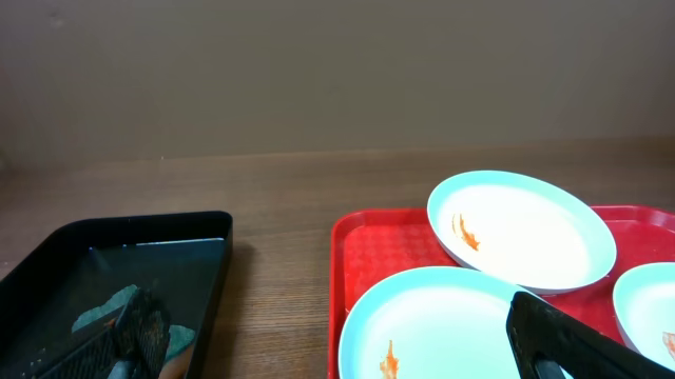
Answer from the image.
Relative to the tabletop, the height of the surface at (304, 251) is 0cm.
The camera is 25cm above the tabletop.
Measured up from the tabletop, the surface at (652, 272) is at 2cm.
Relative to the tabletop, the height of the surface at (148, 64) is 16cm.
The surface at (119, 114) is 8cm above the tabletop.
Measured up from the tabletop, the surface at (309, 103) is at 9cm.
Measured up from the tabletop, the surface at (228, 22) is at 21cm.
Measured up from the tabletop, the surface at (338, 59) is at 16cm.
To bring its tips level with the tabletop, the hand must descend 17cm.
